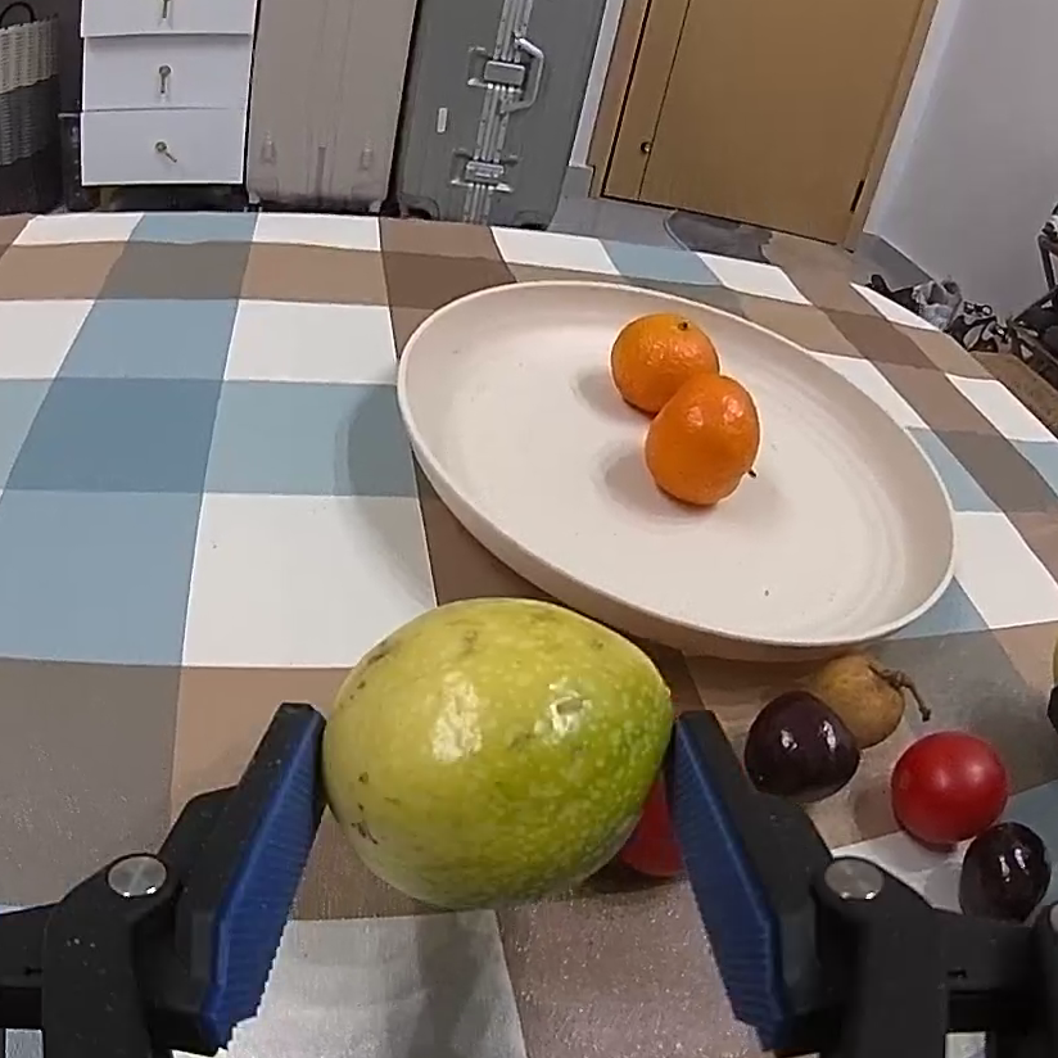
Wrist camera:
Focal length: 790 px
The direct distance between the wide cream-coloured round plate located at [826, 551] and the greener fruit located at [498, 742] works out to 191 millimeters.
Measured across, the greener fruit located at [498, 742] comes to 45 millimeters.
